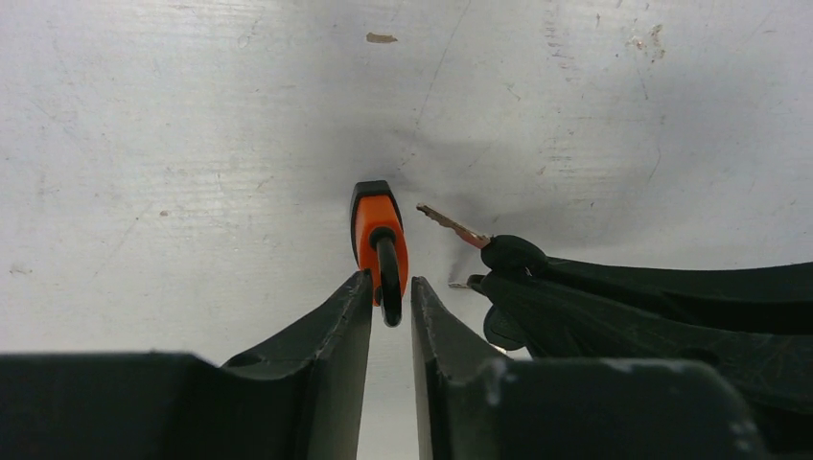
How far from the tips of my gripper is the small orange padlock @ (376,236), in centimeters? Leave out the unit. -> 2.1
